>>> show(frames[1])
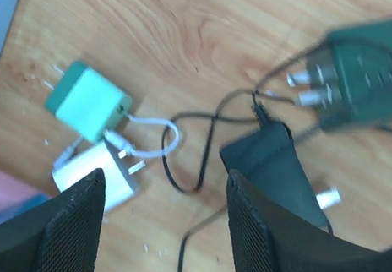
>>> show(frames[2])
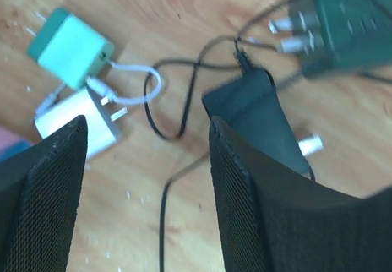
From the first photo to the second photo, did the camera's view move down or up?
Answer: Down.
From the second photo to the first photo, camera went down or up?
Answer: Up.
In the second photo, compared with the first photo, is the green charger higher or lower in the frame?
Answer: Higher.
